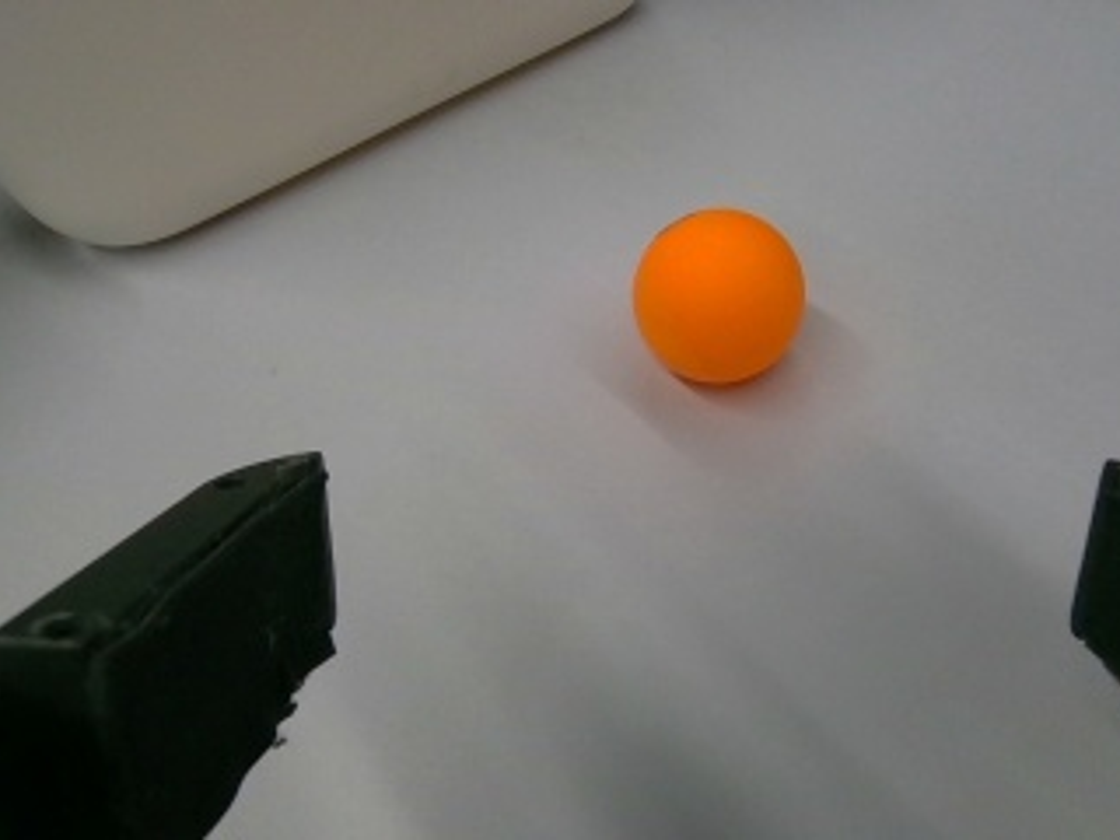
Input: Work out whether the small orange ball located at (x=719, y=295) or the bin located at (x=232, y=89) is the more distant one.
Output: The bin
